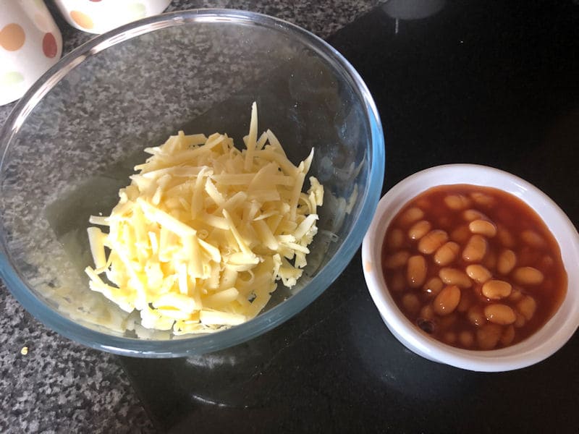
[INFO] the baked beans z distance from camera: 15.0 inches
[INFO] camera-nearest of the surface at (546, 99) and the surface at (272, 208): the surface at (272, 208)
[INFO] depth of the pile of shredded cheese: 14.8 inches
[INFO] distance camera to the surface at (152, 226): 14.9 inches
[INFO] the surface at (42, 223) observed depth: 16.2 inches
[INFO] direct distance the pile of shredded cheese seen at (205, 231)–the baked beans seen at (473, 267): 4.8 inches
